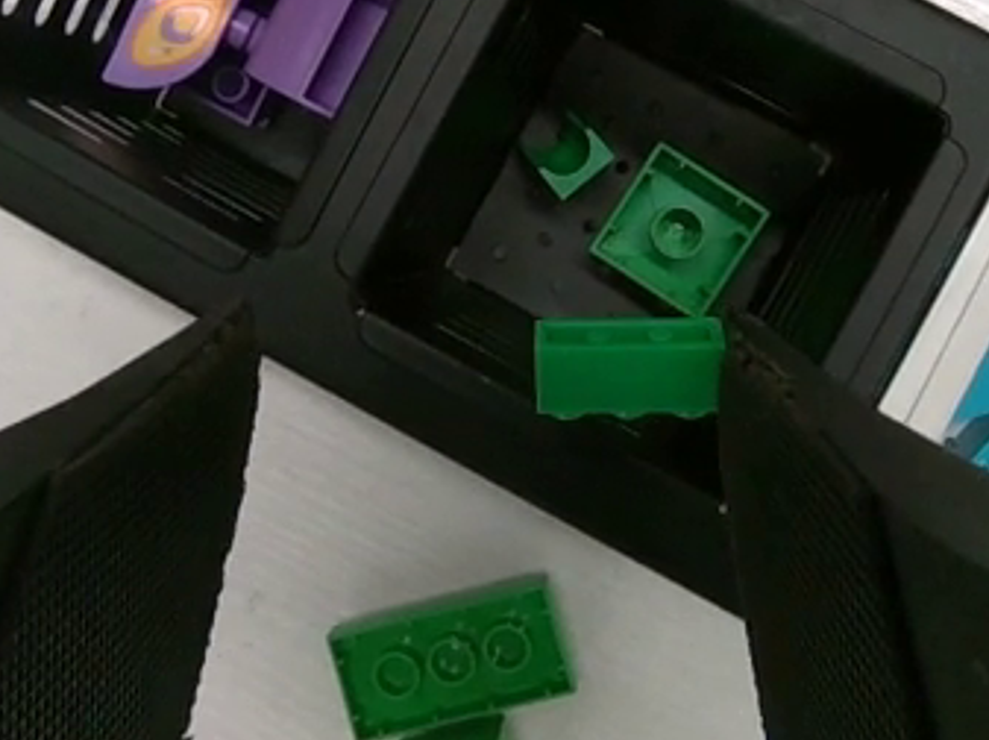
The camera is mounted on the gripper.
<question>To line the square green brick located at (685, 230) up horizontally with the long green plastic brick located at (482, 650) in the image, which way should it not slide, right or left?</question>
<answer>right</answer>
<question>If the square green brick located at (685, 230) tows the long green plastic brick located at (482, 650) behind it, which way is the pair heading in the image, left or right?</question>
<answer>right</answer>
